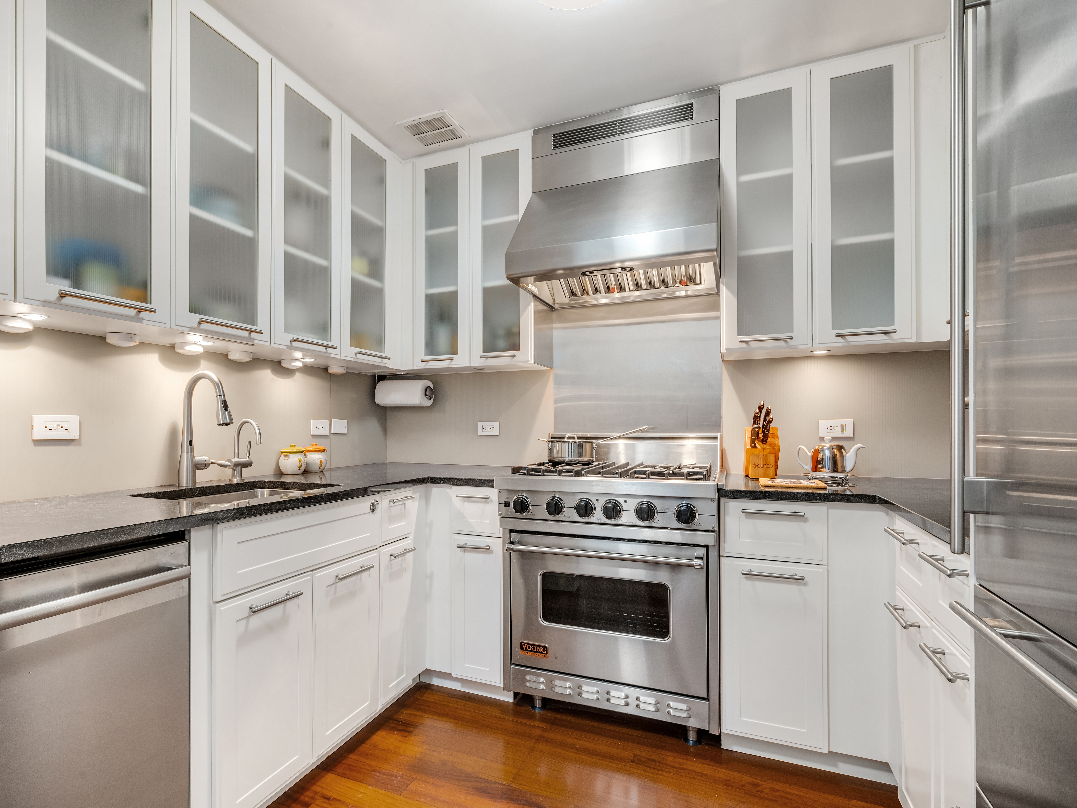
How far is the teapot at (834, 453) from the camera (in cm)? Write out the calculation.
Opposite edges: (797, 450), (856, 459)
Actual size ≈ 22.2 cm
Size in the image = √((856 − 797)² + (459 − 450)²) = 60 px
Focal length ≈ 550 px
Distance = focal length × actual size / size in the image = 550 × 22.2 / 60 = 203.5 cm
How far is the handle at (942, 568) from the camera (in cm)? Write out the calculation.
Opposite edges: (920, 551), (960, 575)
Actual size ≈ 9.5 cm
Size in the image = √((960 − 920)² + (575 − 551)²) = 47 px
Distance = focal length × actual size / size in the image = 550 × 9.5 / 47 = 111.2 cm
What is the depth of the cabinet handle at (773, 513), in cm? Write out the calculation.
Opposite edges: (741, 511), (805, 514)
Actual size ≈ 20.5 cm
Size in the image = √((805 − 741)² + (514 − 511)²) = 64 px
Distance = focal length × actual size / size in the image = 550 × 20.5 / 64 = 176.2 cm
